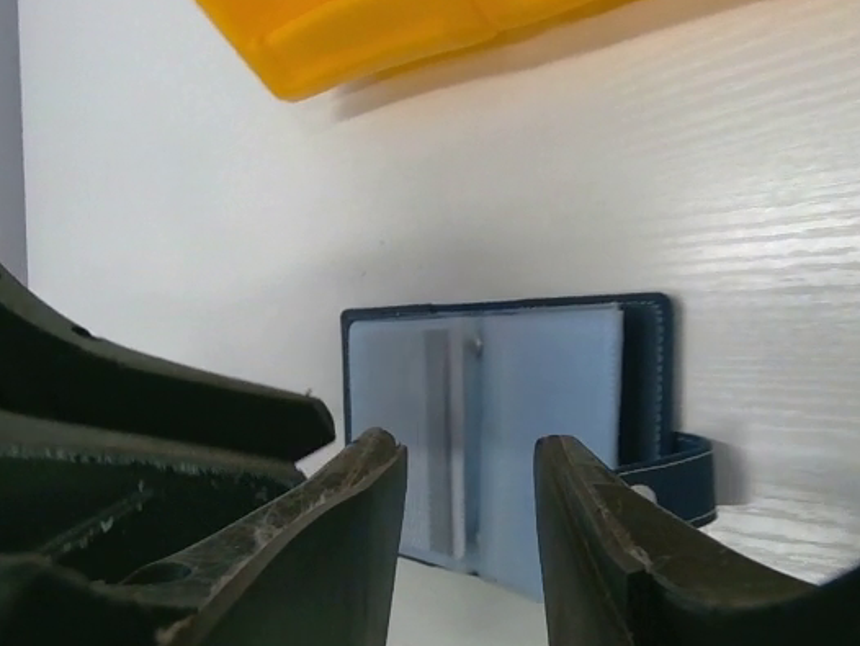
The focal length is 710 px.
finger-to-dark navy bifold card holder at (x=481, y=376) gap:
4.4 inches.
